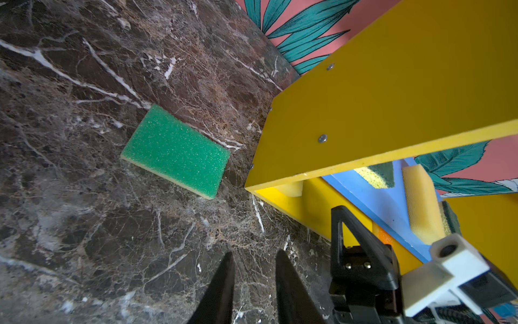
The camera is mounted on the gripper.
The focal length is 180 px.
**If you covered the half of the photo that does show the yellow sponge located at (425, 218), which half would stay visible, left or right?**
Left

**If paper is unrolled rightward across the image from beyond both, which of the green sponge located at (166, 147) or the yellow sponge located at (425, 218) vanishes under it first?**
The green sponge

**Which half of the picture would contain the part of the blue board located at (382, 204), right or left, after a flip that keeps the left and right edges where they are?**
Right

